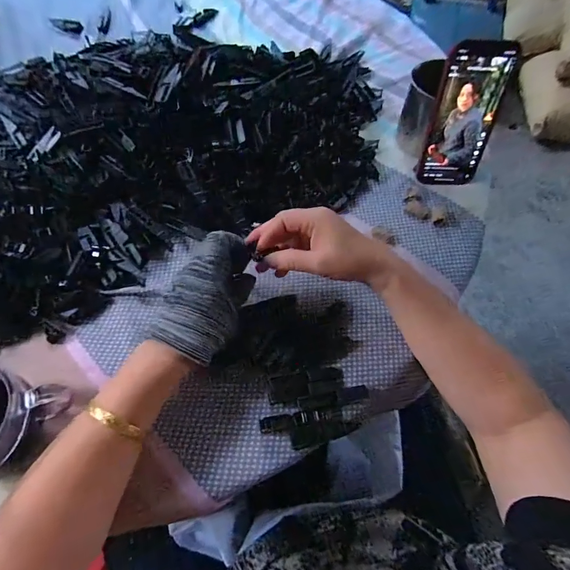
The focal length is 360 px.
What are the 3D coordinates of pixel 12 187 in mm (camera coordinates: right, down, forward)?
(-296, -106, 397)

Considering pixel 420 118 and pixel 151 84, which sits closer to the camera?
pixel 151 84

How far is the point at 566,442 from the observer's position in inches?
12.30

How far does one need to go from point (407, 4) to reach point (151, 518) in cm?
277.1

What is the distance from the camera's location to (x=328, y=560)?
13.93 inches

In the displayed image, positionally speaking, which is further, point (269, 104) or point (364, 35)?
point (364, 35)

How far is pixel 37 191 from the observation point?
40.1 centimetres

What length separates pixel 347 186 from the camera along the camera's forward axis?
1.508 ft

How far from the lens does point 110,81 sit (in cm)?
45.3

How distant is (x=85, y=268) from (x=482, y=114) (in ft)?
1.596

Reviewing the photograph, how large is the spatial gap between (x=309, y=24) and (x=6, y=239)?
626mm

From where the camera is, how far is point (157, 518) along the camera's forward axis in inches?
11.83

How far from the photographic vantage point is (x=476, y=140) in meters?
0.458

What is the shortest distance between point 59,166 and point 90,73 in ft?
0.465

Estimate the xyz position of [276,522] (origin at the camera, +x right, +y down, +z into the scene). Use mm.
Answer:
(-10, 289, 444)

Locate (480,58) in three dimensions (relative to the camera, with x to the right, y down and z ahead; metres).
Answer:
(0.214, -0.248, 0.400)

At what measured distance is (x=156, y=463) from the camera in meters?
0.312

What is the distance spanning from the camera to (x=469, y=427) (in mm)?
358

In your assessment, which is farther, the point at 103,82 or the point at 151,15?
the point at 151,15

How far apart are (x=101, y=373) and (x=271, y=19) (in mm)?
698

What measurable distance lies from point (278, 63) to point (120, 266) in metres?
0.350

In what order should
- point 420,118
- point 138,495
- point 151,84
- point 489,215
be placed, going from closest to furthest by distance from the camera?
point 138,495
point 151,84
point 420,118
point 489,215

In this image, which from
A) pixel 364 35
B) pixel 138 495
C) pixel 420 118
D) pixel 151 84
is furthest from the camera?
pixel 364 35
